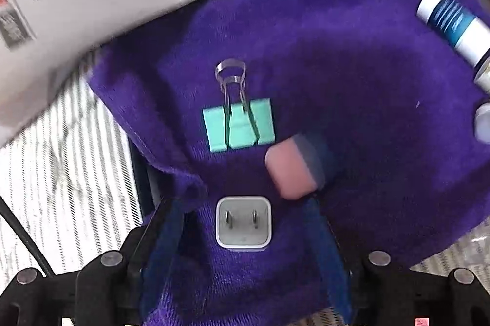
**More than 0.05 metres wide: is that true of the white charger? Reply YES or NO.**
NO.

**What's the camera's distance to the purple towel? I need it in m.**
0.202 metres.

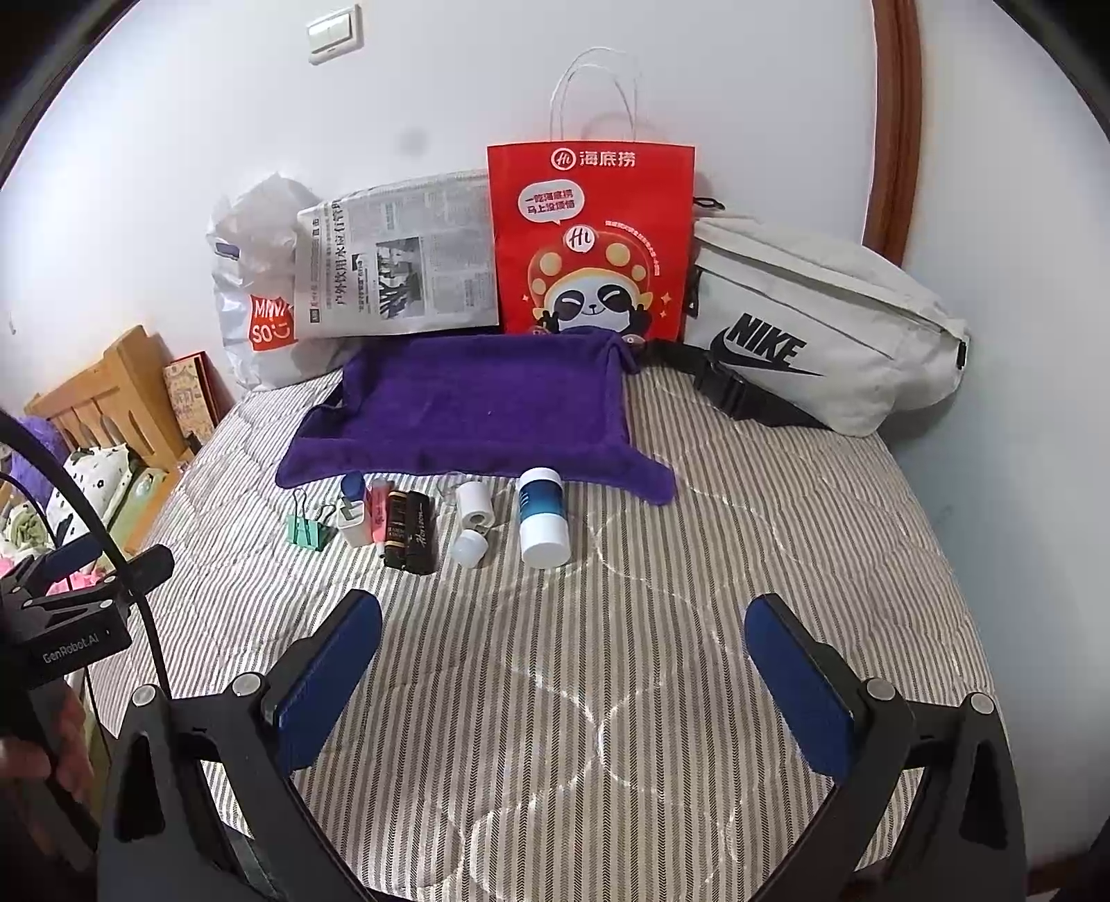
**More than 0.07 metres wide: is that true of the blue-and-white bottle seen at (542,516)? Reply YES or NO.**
NO.

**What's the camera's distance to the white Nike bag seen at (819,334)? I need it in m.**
0.366 metres.

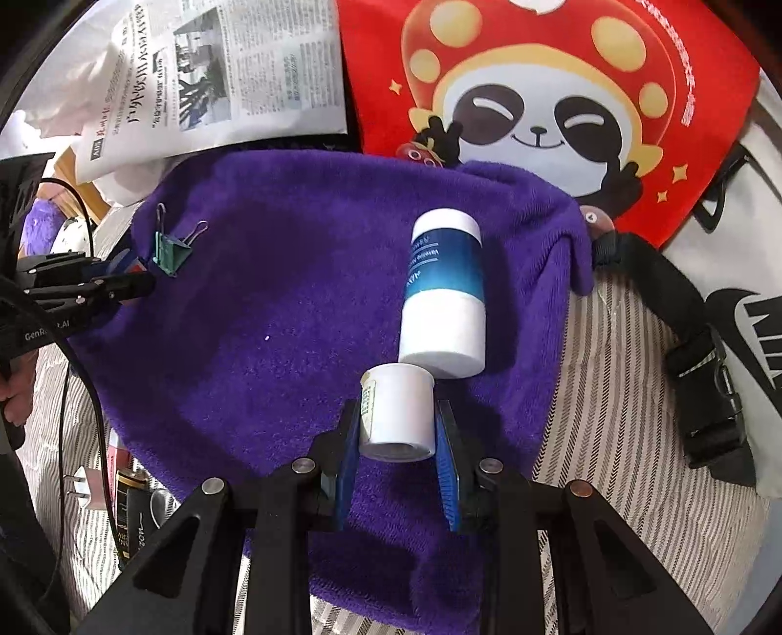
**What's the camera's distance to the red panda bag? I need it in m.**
0.102 metres.

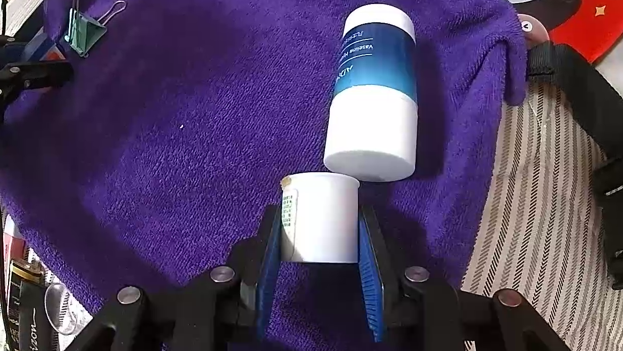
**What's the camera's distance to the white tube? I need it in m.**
0.098 metres.

